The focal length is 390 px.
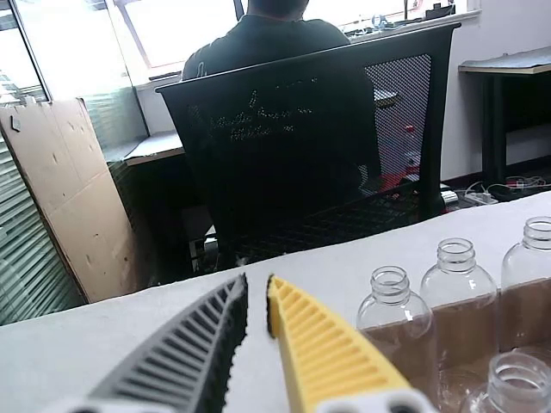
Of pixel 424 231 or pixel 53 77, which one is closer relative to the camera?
pixel 424 231

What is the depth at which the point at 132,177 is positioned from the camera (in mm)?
1429

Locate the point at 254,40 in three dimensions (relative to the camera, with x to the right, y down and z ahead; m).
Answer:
(-0.039, -0.300, 0.700)

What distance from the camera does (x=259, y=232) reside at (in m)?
0.708

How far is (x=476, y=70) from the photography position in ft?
5.678

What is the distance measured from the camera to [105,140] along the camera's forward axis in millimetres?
1302

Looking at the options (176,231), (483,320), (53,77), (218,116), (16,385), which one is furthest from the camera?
(176,231)

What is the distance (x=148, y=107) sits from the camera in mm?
1774

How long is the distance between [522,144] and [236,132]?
6.131 feet

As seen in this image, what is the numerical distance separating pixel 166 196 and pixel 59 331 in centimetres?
126.5

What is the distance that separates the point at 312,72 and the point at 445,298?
1.481ft

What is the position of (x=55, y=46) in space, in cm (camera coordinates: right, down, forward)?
(-62.4, -45.5, 110.0)

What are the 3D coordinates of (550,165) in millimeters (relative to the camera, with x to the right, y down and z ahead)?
(1378, -212, 1953)

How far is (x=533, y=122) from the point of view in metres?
1.883

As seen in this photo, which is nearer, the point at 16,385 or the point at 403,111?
the point at 16,385

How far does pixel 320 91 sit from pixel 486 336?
45.4cm

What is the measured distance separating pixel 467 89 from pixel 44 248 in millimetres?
1867

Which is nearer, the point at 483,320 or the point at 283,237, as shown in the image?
the point at 483,320

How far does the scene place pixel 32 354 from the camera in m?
0.384

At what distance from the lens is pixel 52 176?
2.938 ft

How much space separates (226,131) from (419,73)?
1.040ft

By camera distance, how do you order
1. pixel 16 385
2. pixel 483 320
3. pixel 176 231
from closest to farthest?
pixel 483 320
pixel 16 385
pixel 176 231

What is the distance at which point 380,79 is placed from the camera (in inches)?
24.07
